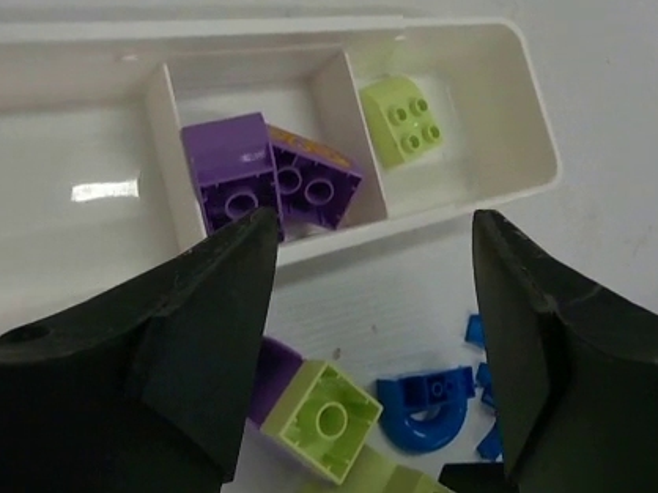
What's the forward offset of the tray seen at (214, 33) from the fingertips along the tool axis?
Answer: Looks like 4 in.
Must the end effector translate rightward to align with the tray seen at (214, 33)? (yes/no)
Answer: No
